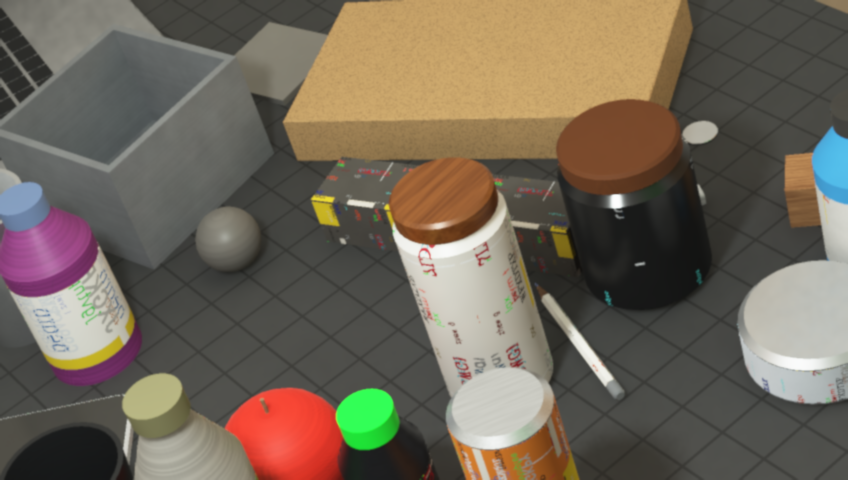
From the camera, how far is the bottle at <65, 289>?
=> 115 centimeters
From the camera, how far is the point at <28, 37>?
=> 151 centimeters
From the camera, how far is the ball at <228, 239>?
=> 121 centimeters
From the camera, how far is the pencil at <581, 345>?
=> 110 centimeters
From the camera, how far is the point at <225, 402>?
=> 115 centimeters
